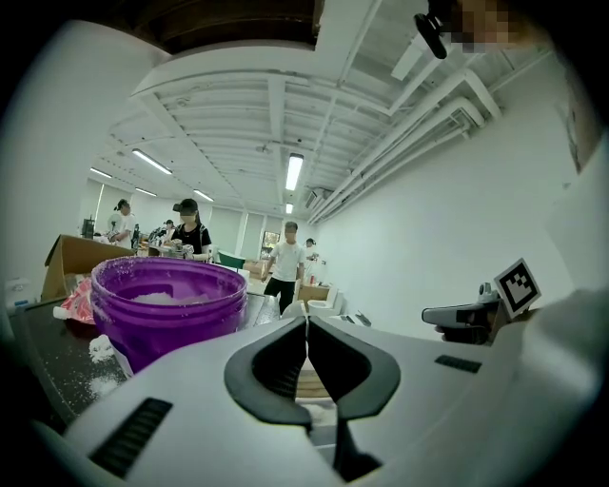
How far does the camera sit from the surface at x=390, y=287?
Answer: Around 1.516 m
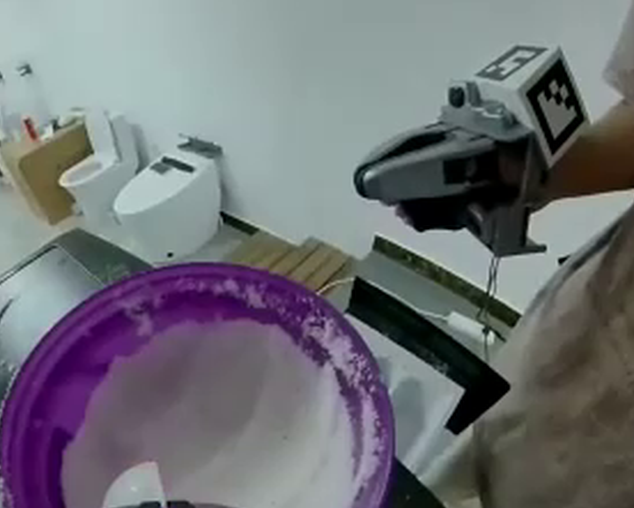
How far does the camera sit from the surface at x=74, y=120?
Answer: Around 2.270 m
